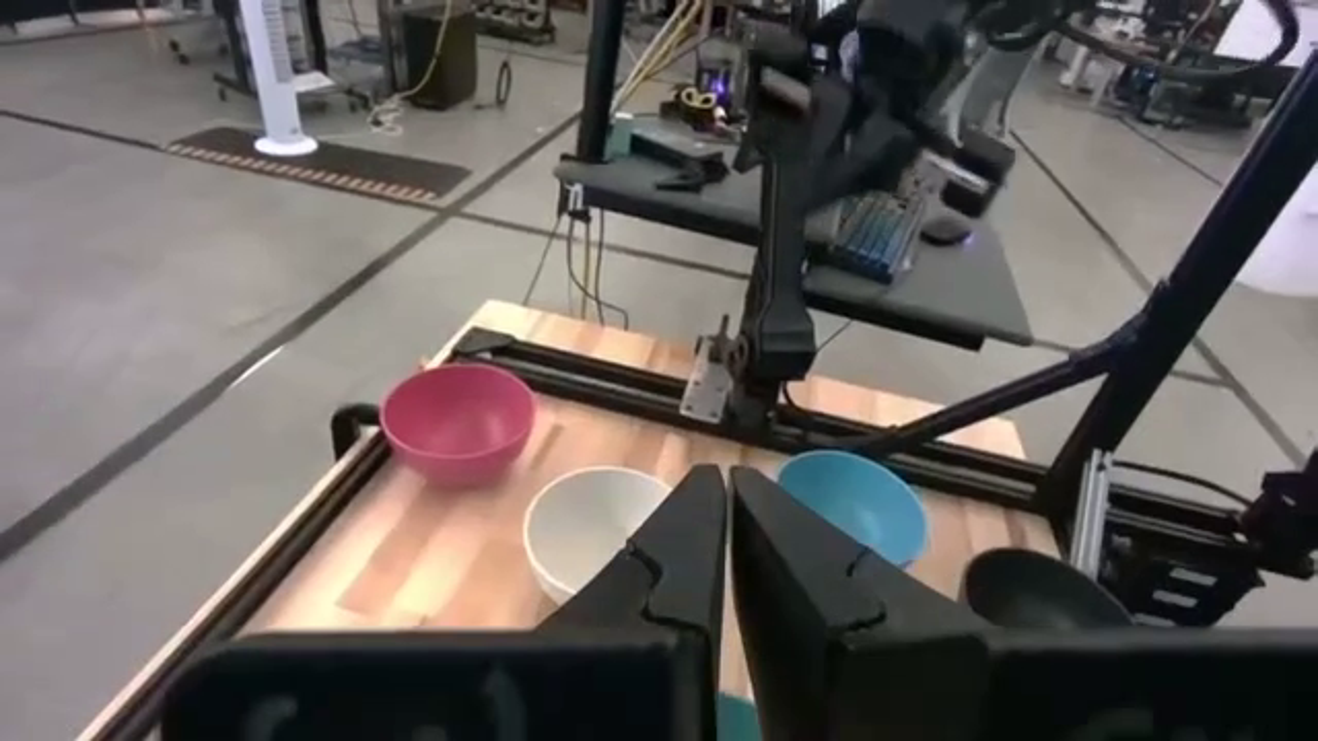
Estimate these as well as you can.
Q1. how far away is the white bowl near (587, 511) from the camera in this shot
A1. 62.6 cm

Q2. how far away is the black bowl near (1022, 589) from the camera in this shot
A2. 61.7 cm

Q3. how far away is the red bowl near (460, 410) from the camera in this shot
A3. 73.3 cm

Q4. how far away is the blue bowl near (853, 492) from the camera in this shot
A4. 69.7 cm

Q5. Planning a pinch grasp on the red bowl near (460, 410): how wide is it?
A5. 14.6 cm

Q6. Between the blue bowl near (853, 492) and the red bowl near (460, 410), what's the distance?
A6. 43.2 cm

